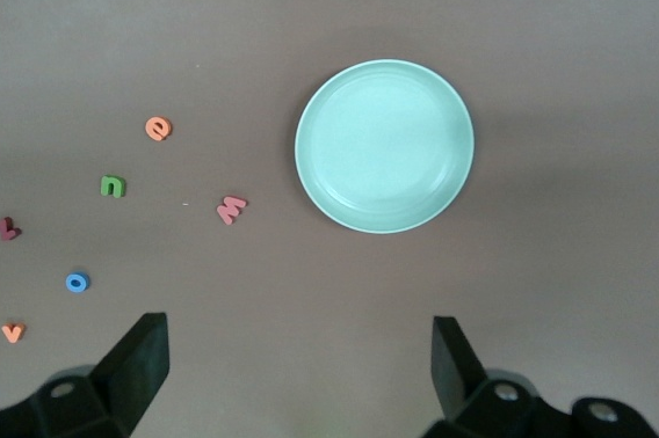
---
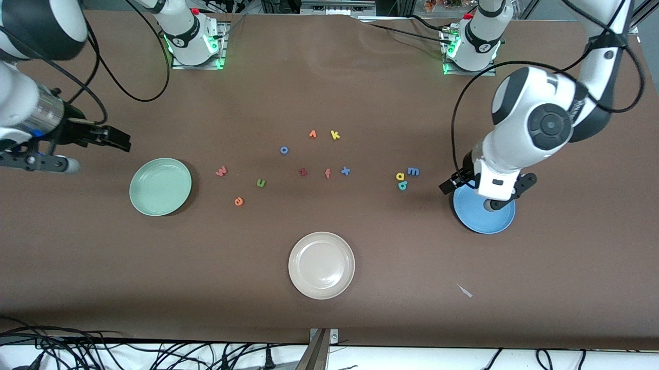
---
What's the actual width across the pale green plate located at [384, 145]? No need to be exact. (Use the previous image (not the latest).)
About 8 inches

